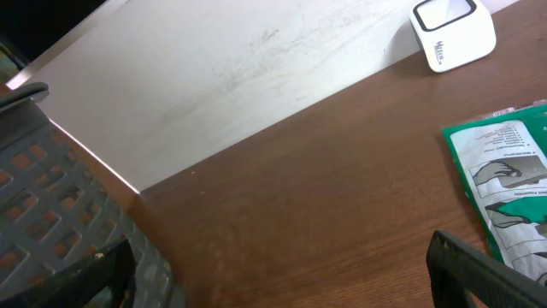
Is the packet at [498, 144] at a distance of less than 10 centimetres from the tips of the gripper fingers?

no

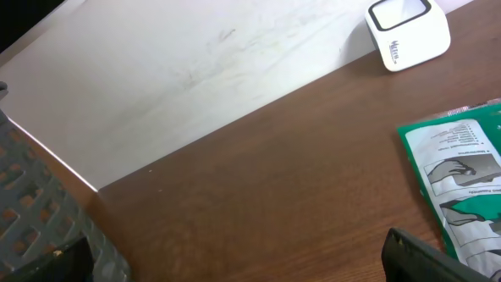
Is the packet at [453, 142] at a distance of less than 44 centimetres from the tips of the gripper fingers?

yes

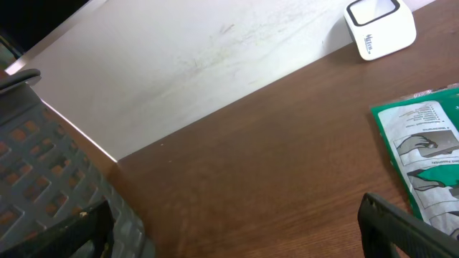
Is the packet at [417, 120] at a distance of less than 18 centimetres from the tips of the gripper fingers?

no

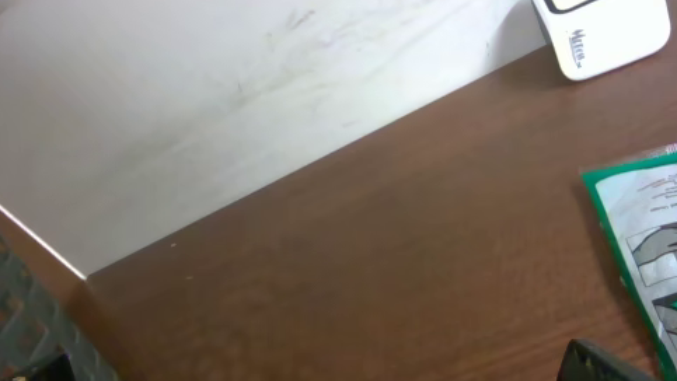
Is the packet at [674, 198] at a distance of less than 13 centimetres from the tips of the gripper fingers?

no

